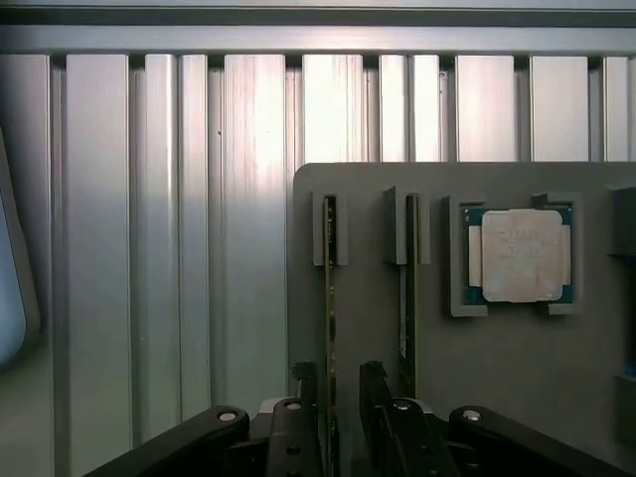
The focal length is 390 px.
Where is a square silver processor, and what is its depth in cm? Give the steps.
Location: (524, 247)
Edges: (520, 210), (520, 302)
Apparent size = 302 - 210 = 92 px
True size ≈ 4.3 cm
Depth = focal length * true size / apparent size = 390 * 4.3 / 92 = 18.2 cm
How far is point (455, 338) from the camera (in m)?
0.194
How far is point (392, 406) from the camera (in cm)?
10.6
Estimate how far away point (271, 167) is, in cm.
20.1
